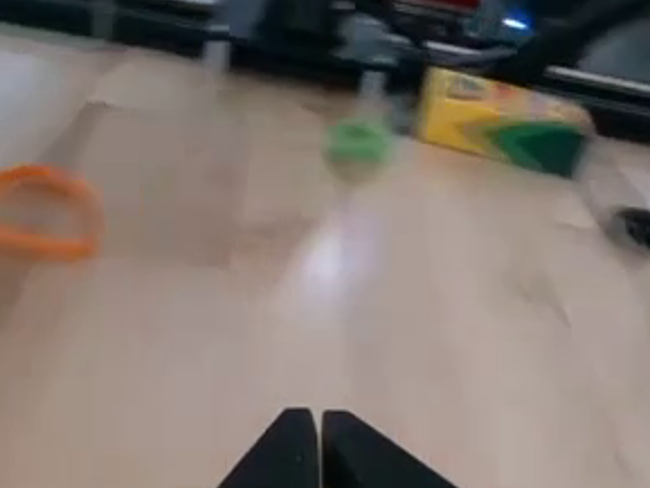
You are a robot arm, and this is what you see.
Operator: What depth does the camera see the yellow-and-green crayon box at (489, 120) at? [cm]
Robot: It's 42.2cm away.
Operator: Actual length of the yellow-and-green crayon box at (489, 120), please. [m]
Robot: close to 0.095m
